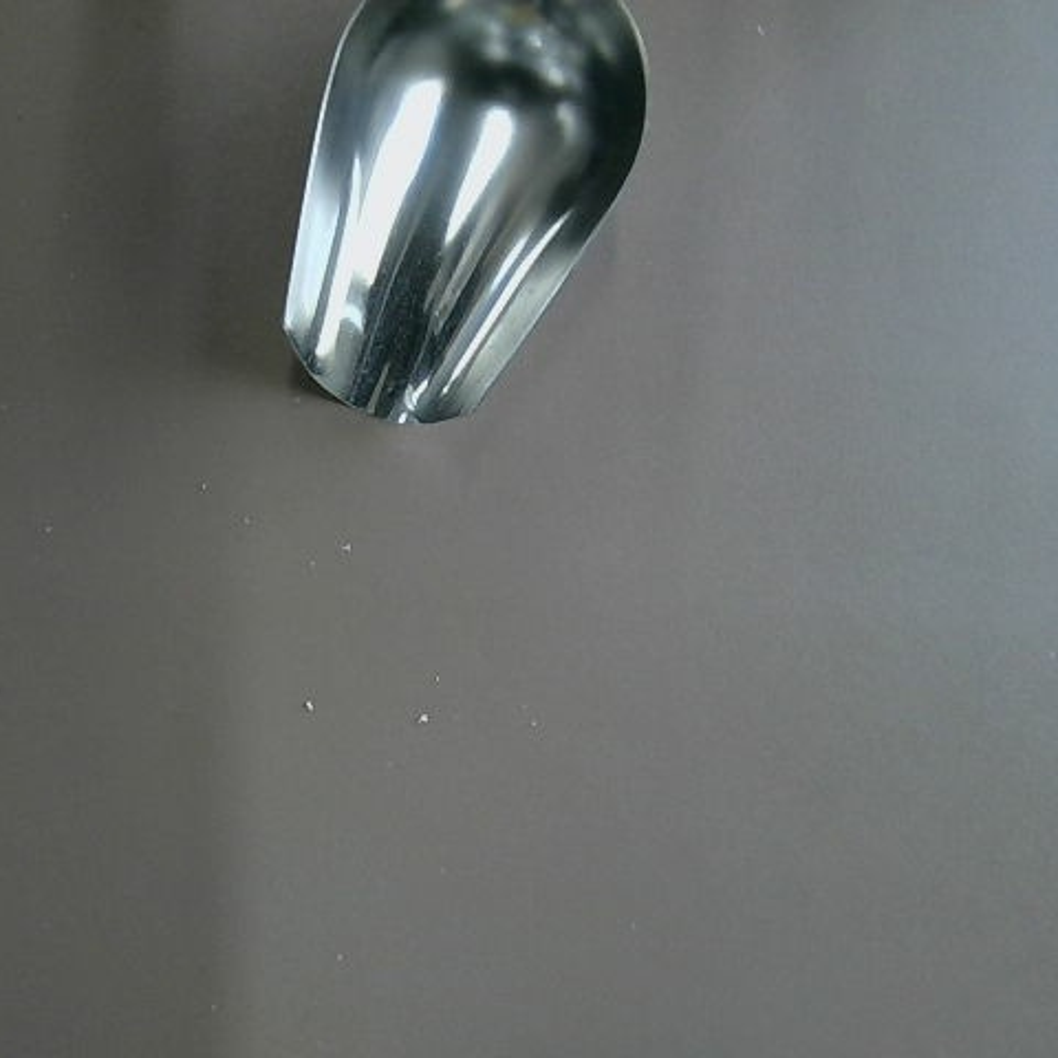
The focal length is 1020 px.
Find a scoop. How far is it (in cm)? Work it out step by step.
Pixel: (481, 122)
Edge pixels: (309, 171), (594, 228)
Apparent size = √((594 − 309)² + (228 − 171)²) = 291 px
True size ≈ 9.1 cm
Distance = focal length × true size ÷ apparent size = 1020 × 9.1 ÷ 291 = 31.9 cm
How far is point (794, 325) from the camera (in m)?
0.35
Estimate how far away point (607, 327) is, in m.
0.35
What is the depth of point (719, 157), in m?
0.35
